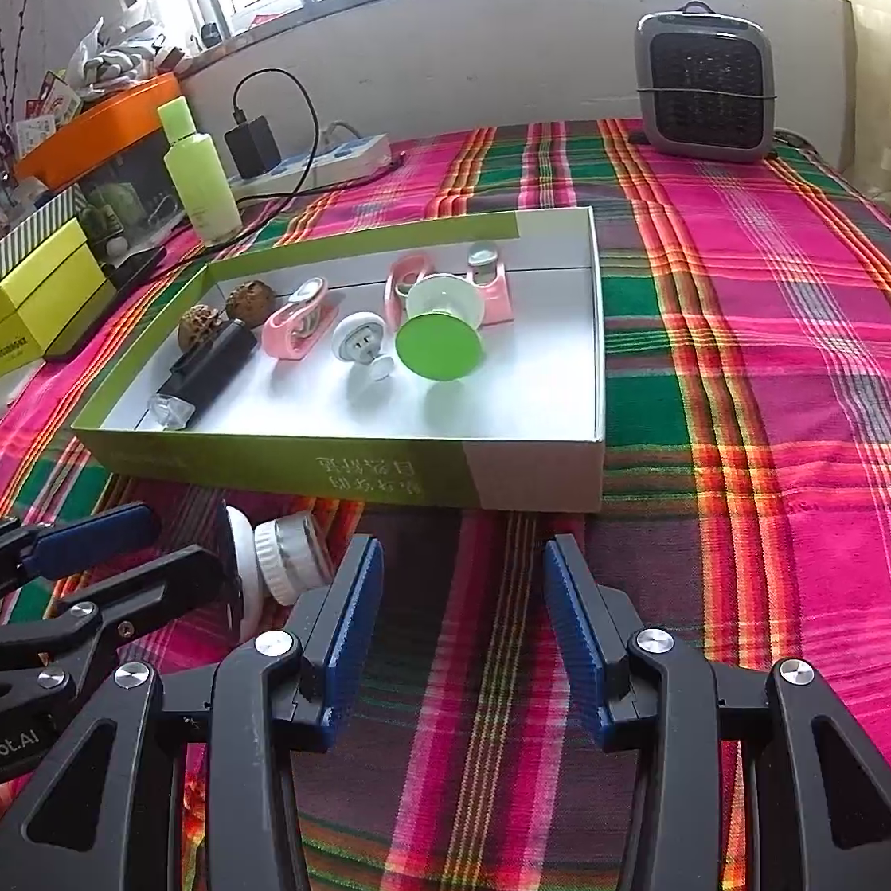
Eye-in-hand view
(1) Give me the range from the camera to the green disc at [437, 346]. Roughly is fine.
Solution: About 19 cm from the camera.
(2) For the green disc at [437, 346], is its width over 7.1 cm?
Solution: no
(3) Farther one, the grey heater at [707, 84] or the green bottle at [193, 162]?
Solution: the green bottle
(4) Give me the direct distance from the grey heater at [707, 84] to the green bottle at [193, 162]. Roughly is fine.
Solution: 45 cm
